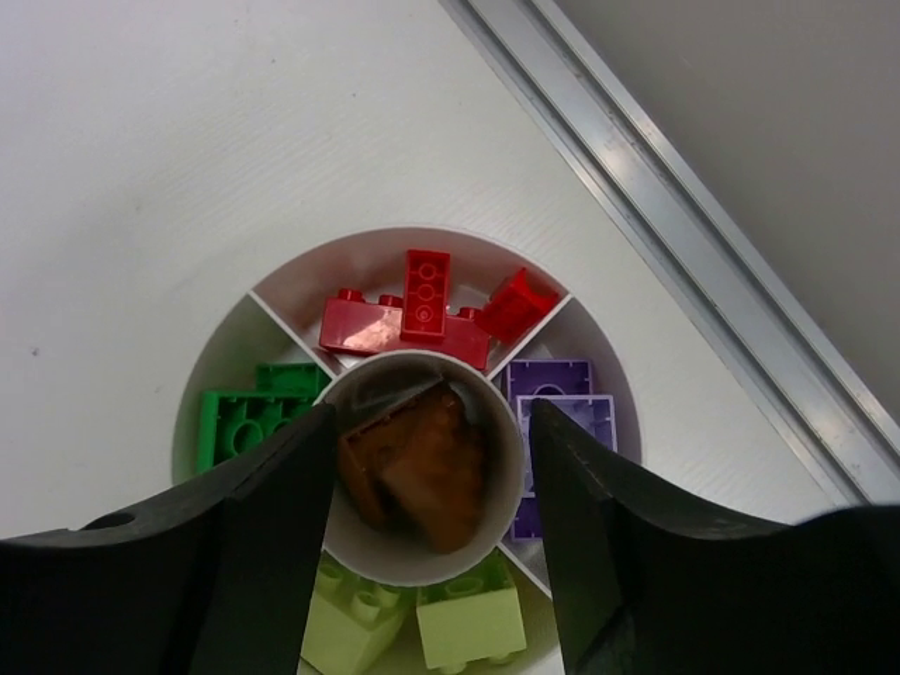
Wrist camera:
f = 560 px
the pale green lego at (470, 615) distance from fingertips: 2.7 inches
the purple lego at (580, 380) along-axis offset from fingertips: 1.7 inches
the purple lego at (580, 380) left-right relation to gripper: Right
